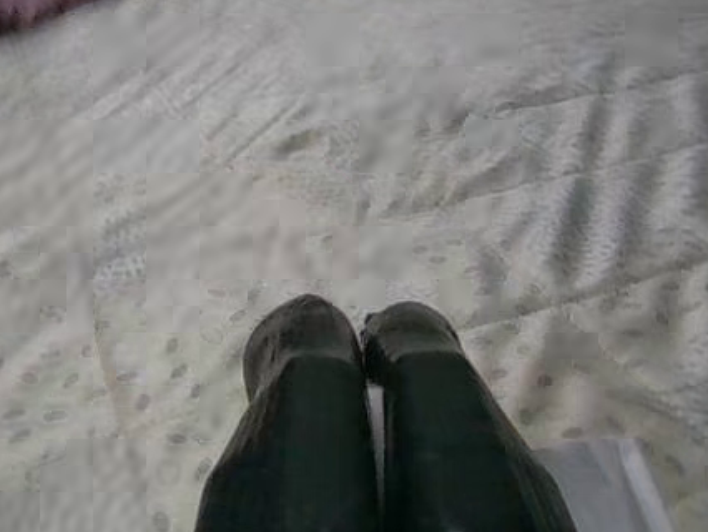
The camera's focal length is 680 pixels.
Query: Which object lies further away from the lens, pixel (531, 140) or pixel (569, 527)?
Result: Pixel (531, 140).
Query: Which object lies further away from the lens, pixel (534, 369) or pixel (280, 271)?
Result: Pixel (280, 271).
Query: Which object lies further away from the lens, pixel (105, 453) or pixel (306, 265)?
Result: Pixel (306, 265).
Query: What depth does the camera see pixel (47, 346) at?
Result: Approx. 311 mm.
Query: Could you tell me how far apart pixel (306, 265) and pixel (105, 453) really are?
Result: Approx. 149 mm.
